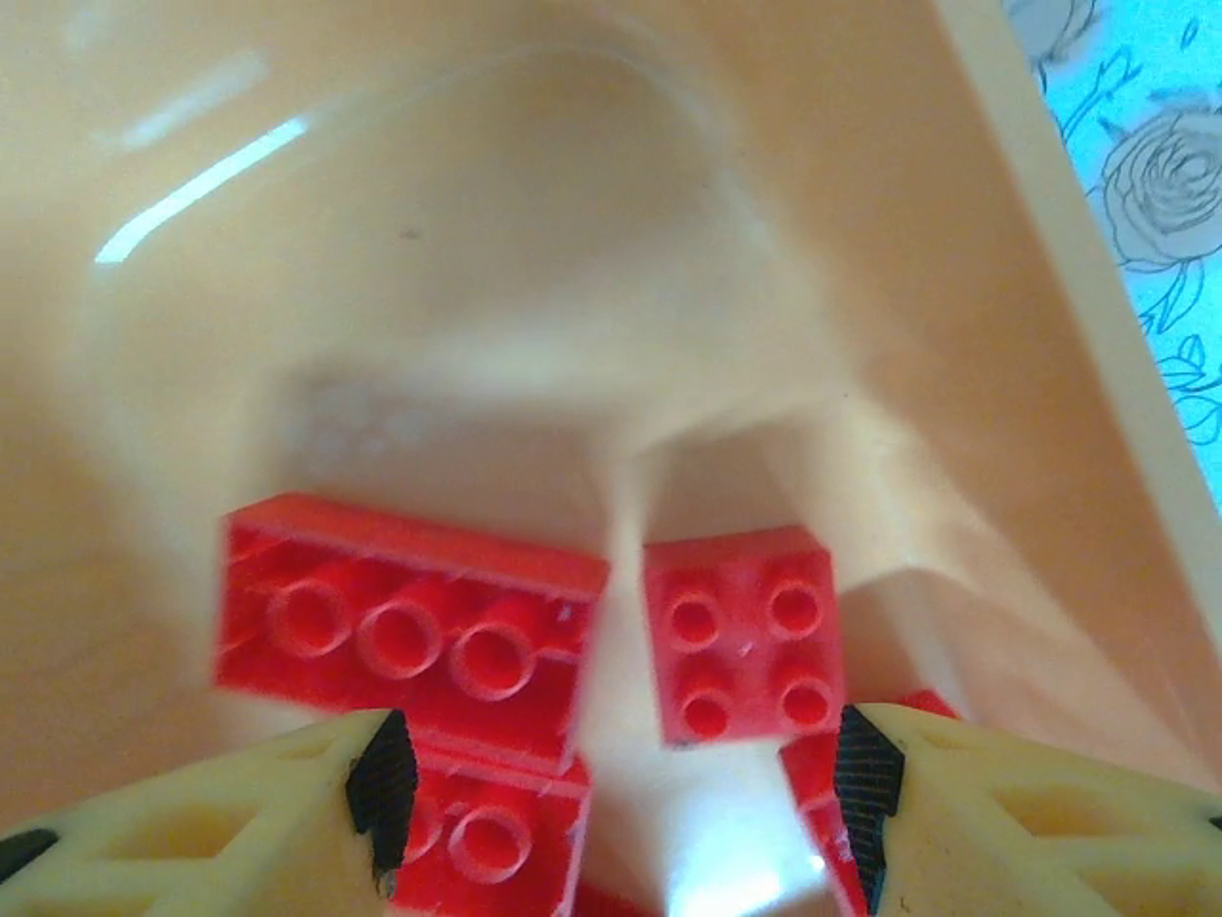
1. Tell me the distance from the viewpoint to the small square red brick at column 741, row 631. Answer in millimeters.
123 millimeters
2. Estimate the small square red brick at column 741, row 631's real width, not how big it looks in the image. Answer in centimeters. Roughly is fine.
3 centimeters
